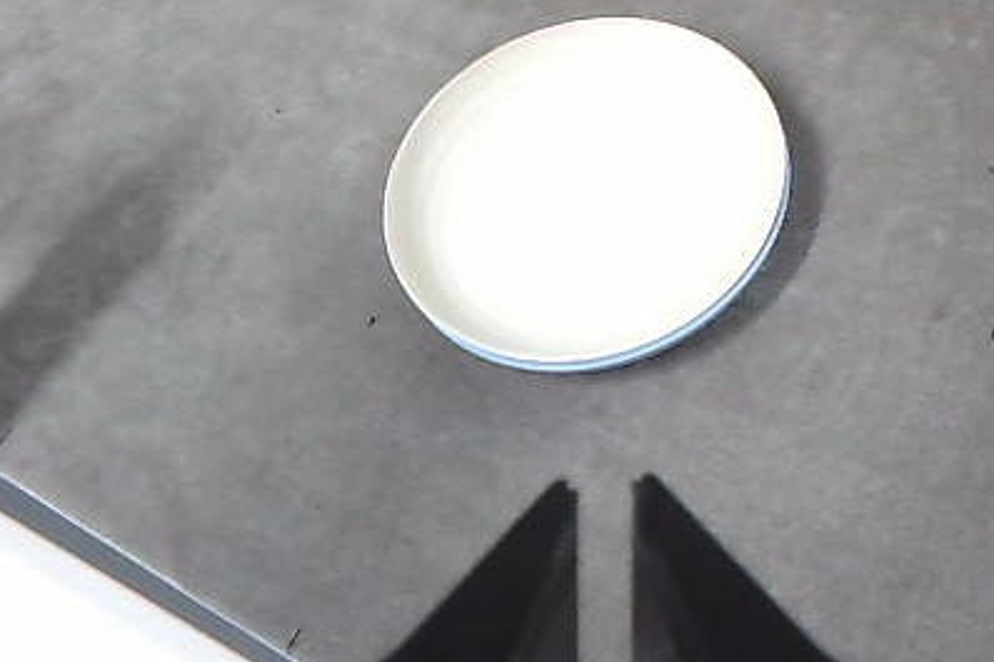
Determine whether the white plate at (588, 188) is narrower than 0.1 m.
no

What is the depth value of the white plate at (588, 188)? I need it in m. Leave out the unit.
0.57

